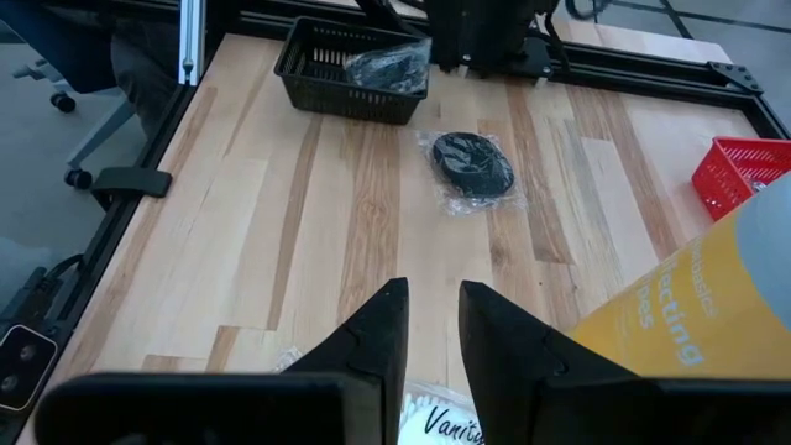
State the distance between the gripper fingertips and the white sachet at column 449, row 424. Report lengths in centimeters. Answer in a sentence. It's 19.5 cm.
